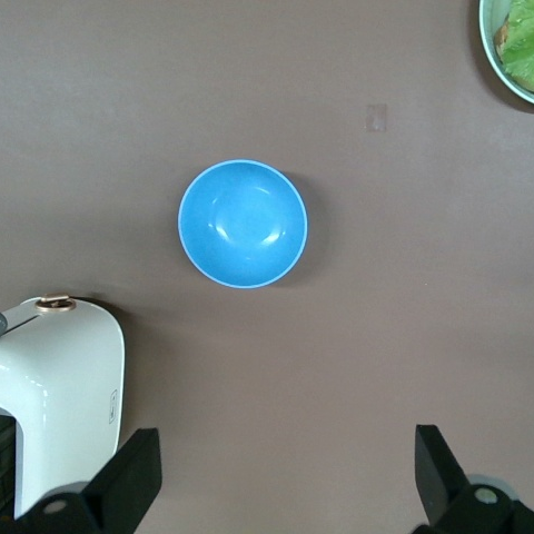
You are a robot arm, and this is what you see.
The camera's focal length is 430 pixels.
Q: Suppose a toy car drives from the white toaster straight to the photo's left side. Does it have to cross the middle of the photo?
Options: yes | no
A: no
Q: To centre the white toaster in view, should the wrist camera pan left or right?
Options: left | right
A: left
